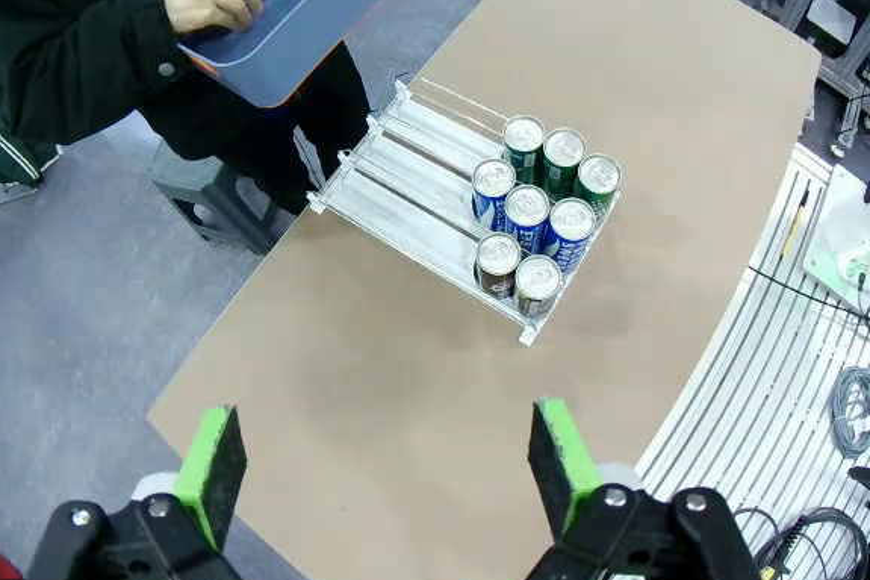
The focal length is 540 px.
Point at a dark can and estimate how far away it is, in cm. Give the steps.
Position in the image: (498, 250)
Endpoints: (477, 260), (516, 268)
Size in pixels = sqrt((516 - 477)^2 + (268 - 260)^2) = 40 px
Real size ≈ 4.5 cm
Depth = focal length * real size / size in pixels = 540 * 4.5 / 40 = 60.8 cm
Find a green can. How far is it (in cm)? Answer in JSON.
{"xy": [599, 171], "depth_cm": 60.0}
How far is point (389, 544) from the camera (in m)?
0.637
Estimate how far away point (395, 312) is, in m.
0.742
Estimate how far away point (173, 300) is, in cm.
182.5
